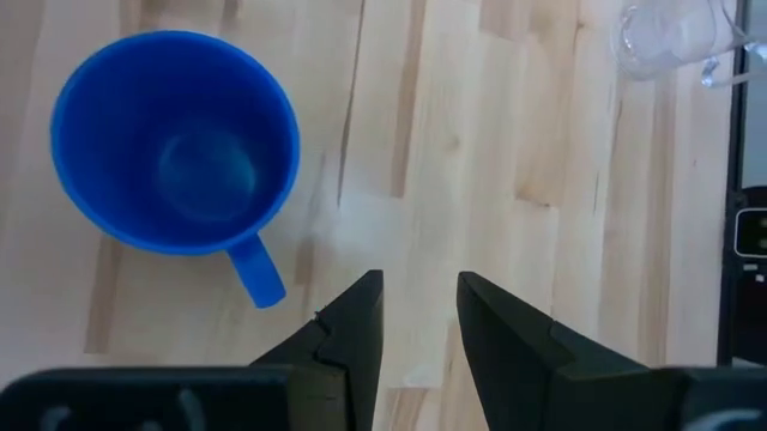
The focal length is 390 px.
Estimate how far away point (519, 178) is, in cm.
29.9
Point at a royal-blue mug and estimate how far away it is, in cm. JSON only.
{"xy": [174, 127], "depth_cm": 21.6}
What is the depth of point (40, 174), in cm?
21.0
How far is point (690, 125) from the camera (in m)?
0.354
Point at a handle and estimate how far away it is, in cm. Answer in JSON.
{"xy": [248, 255], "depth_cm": 16.7}
